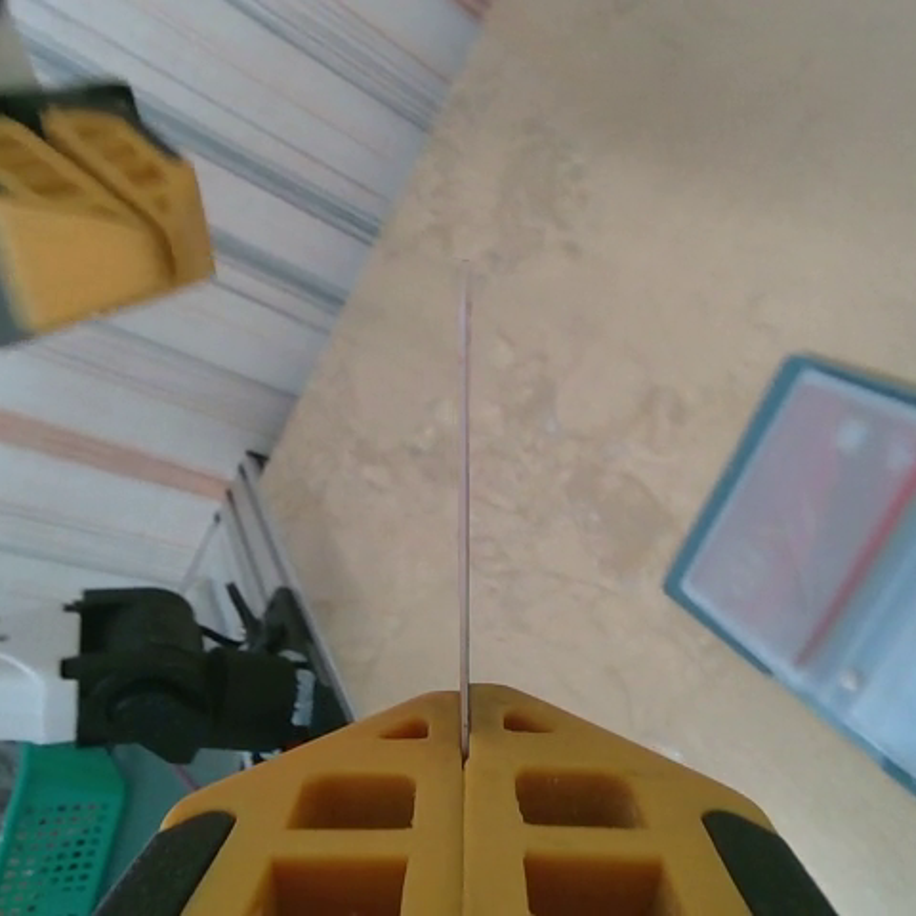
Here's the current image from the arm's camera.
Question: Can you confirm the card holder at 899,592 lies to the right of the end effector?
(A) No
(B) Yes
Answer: B

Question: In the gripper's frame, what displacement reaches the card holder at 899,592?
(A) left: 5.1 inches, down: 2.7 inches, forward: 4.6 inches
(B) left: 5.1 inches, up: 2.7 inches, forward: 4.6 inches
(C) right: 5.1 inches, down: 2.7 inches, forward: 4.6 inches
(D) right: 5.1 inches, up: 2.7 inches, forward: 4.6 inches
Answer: C

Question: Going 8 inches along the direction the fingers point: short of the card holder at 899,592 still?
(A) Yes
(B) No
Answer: B

